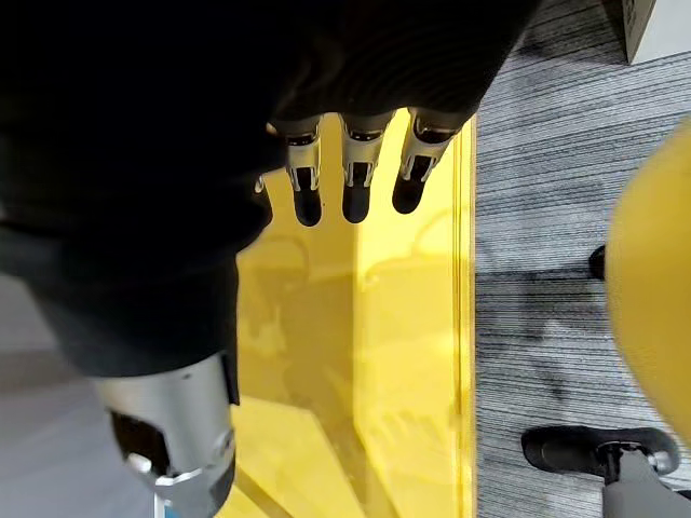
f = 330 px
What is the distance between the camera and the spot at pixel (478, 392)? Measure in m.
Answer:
0.57 metres
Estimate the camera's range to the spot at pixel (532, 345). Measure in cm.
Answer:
53 centimetres
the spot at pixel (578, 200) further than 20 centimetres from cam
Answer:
yes
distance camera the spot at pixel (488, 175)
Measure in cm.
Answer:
55 centimetres
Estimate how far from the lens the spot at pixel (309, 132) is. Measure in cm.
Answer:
11 centimetres
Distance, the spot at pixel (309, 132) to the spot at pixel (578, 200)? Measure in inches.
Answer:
21 inches
